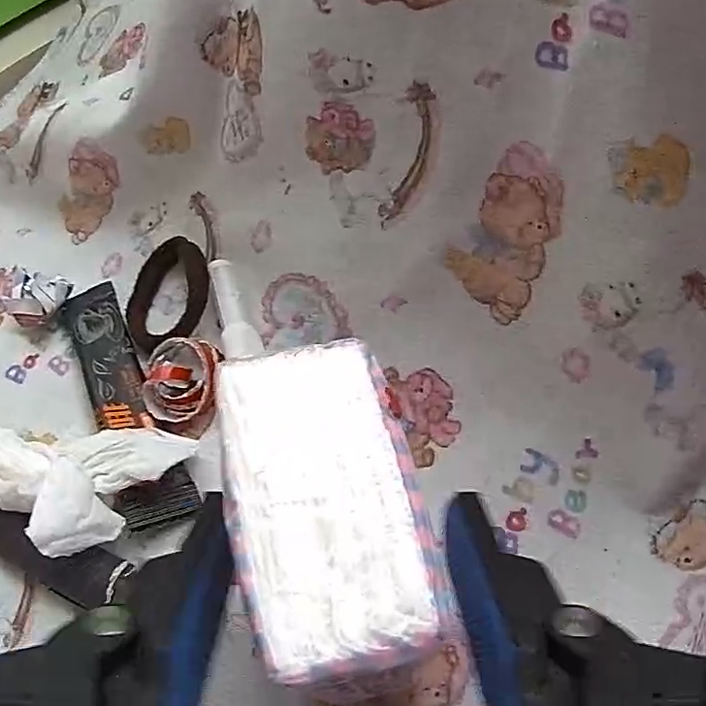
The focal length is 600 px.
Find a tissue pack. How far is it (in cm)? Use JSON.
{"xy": [339, 564], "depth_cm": 9.1}
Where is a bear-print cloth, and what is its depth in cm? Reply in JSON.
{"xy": [689, 148], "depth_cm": 10.6}
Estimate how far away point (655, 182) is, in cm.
11.4
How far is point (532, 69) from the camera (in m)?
0.122
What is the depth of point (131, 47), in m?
0.222
